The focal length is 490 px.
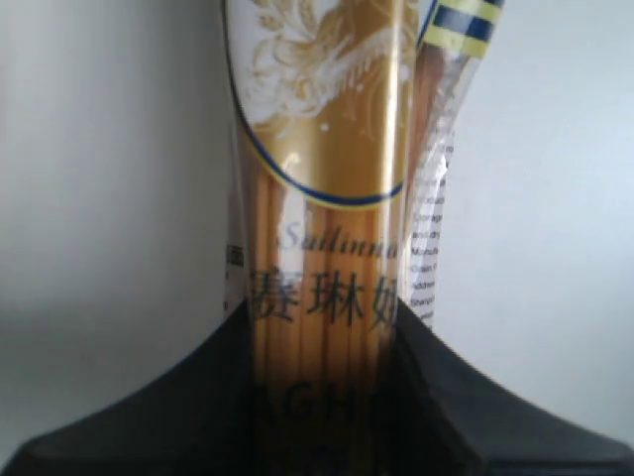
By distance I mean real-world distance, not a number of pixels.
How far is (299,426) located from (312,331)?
0.061 ft

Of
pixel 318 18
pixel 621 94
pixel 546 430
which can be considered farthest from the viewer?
pixel 621 94

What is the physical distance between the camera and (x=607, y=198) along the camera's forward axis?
6.72 inches

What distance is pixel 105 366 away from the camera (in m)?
0.177

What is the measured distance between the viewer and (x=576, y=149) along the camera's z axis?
0.171 meters

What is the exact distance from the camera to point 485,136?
0.174 metres

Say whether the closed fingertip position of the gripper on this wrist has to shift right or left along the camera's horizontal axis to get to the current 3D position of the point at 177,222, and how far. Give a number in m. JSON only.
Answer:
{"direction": "left", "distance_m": 0.050}

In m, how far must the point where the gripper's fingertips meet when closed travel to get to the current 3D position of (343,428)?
0.028

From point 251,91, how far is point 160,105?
0.325 feet

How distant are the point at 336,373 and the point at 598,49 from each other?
149 mm

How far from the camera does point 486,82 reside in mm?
173

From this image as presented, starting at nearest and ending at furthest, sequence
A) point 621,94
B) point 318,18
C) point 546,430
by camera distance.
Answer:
point 546,430 → point 318,18 → point 621,94

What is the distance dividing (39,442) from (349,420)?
5.4cm

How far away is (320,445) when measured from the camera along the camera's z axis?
0.303 feet

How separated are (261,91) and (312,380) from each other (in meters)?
0.053

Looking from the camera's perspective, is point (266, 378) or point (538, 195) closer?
point (266, 378)

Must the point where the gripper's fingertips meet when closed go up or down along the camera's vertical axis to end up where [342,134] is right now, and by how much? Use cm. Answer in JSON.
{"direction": "up", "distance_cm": 4.8}

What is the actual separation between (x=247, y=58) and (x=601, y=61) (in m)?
0.142

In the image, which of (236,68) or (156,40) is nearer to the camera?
(236,68)

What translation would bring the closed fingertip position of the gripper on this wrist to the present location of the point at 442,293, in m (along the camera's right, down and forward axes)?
(0.044, -0.007, 0.056)

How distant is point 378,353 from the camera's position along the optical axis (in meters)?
0.093

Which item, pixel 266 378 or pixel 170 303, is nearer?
pixel 266 378

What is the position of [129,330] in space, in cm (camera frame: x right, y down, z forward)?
(-6.7, 4.0, 17.6)

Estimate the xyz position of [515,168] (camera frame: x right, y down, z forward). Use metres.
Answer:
(0.070, -0.018, 0.173)

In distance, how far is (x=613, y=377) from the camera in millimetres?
171

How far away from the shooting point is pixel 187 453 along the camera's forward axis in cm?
5.3

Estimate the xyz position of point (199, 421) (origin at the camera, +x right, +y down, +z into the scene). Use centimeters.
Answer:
(-1.5, 2.6, 6.2)
